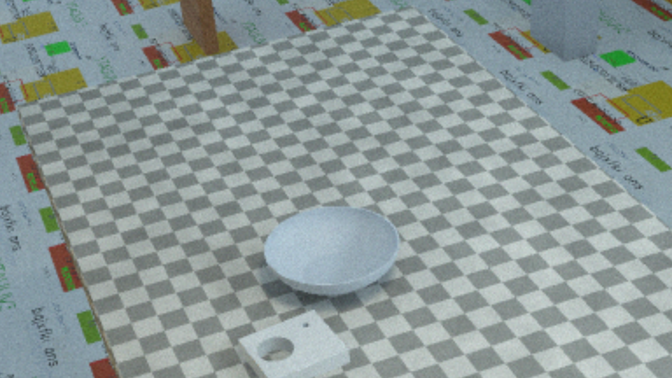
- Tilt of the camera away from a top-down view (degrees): 58°
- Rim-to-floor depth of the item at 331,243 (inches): 1.3 inches
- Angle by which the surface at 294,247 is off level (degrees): 38°
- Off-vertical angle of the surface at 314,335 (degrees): 88°
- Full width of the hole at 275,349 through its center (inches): 1.4 inches
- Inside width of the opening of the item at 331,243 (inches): 5.1 inches
